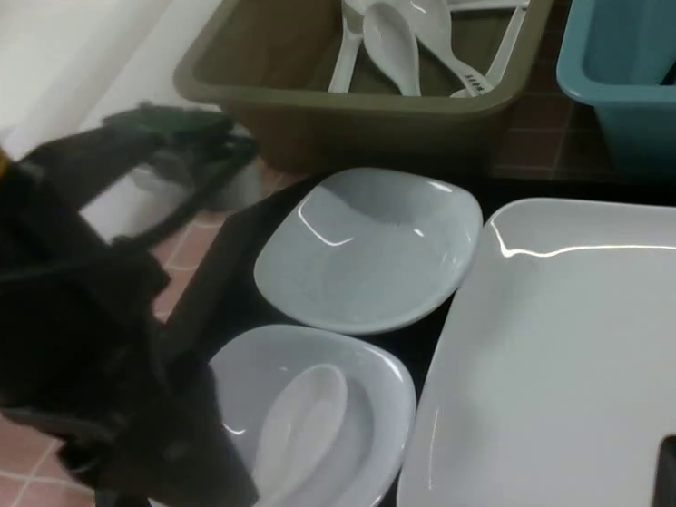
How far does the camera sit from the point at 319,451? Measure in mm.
441 millimeters

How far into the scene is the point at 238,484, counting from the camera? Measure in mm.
319 millimeters

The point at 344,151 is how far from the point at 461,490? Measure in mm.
253 millimeters

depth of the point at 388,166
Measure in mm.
571 millimeters

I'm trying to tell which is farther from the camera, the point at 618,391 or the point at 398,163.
The point at 398,163

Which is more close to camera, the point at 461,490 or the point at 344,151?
The point at 461,490

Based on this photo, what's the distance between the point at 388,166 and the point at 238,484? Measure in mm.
302 millimeters

